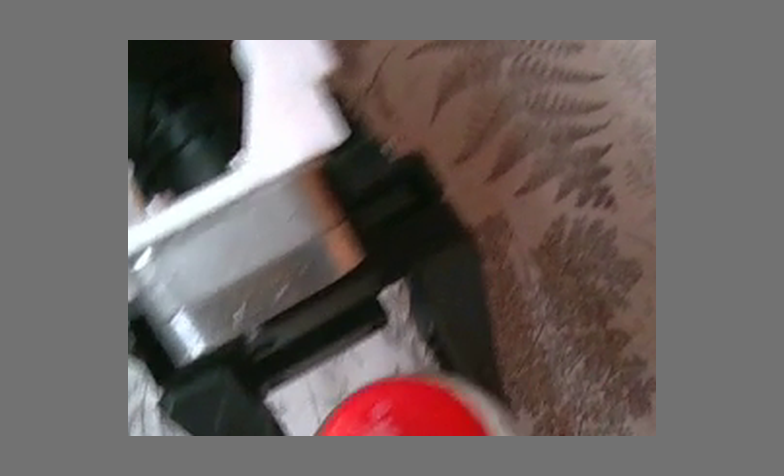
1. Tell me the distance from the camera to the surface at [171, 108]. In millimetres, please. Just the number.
234
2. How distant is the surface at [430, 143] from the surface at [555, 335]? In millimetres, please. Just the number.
125
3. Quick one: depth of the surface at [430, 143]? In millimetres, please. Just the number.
417
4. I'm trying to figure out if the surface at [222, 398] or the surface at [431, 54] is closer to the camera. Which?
surface at [222, 398]
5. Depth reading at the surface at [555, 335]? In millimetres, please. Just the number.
372
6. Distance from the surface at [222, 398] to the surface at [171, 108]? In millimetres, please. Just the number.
89
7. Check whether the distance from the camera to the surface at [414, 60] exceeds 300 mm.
Yes
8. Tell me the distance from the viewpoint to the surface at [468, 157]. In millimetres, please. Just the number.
412
